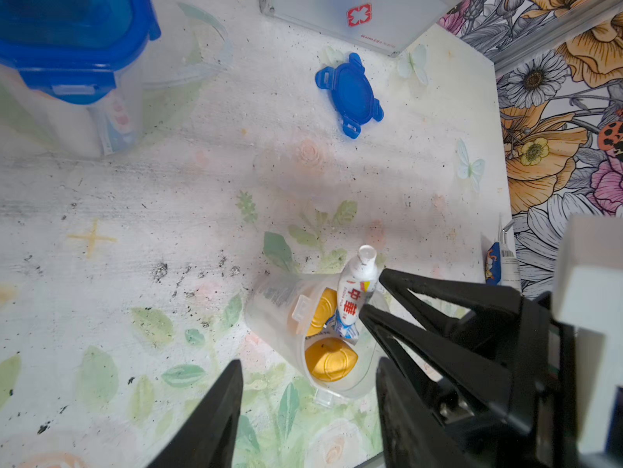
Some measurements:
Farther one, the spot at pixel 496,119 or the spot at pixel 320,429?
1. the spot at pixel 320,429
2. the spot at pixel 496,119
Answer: 2
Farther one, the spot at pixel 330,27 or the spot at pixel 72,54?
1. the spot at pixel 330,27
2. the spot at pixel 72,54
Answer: 1
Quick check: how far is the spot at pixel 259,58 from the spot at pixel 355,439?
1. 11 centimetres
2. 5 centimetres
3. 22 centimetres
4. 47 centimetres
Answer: 4
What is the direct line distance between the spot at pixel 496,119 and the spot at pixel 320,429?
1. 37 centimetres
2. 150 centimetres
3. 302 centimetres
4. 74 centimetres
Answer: 4
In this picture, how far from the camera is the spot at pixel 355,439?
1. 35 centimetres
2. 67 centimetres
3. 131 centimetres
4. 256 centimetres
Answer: 1
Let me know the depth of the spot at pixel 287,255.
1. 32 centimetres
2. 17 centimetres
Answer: 1
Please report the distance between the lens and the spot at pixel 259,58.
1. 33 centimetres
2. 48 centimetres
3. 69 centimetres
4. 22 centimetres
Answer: 1
